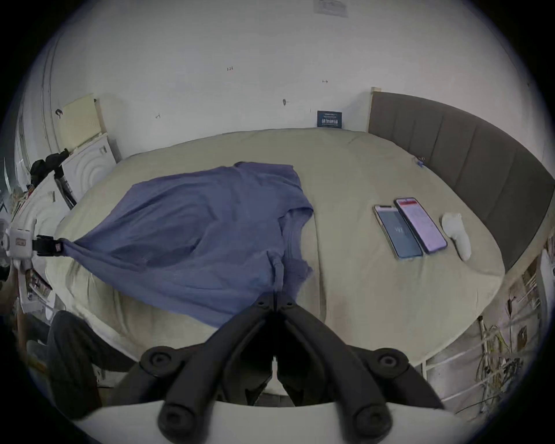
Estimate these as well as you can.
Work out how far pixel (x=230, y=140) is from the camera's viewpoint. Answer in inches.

About 31.6 inches

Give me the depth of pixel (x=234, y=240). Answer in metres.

About 0.261 metres

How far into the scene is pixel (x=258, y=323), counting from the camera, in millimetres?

About 73 millimetres

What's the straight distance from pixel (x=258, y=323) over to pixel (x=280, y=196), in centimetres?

About 29.0 centimetres

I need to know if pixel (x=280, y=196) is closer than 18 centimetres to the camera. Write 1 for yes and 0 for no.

0

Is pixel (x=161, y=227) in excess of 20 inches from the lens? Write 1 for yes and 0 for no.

0

